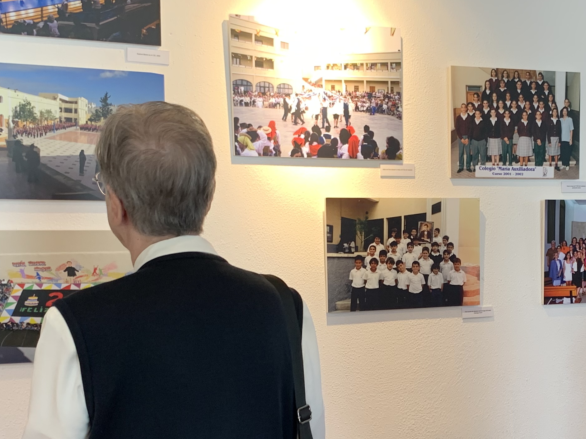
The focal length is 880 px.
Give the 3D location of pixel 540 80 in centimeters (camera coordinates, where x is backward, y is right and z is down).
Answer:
(-274, 78, -44)

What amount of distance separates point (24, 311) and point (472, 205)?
1287 millimetres

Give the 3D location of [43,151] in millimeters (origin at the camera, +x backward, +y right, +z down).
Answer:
(-2326, -610, -163)

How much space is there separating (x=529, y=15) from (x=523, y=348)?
1.05 meters

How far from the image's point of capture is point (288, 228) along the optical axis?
2.50 metres

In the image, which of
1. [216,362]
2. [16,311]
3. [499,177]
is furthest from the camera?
[499,177]

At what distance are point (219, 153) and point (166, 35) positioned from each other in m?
0.33

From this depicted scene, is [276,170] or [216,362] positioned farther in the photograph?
[276,170]

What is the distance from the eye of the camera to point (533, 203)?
272 centimetres

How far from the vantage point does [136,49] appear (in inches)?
95.1

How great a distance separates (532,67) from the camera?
275cm

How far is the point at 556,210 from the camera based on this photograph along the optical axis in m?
2.73

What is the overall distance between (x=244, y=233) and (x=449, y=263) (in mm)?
629

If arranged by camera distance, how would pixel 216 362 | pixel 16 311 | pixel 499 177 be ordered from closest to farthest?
pixel 216 362, pixel 16 311, pixel 499 177

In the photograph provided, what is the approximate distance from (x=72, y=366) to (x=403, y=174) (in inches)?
56.5

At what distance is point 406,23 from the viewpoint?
104 inches

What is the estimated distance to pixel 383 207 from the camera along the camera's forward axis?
2.57 metres

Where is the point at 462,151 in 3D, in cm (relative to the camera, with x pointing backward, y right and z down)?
(-266, 51, -21)

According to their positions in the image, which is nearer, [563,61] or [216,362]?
[216,362]

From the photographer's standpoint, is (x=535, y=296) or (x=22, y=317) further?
(x=535, y=296)

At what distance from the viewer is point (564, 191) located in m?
2.75

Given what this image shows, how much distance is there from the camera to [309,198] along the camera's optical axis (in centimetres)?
252

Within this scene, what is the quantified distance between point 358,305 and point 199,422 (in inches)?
47.5
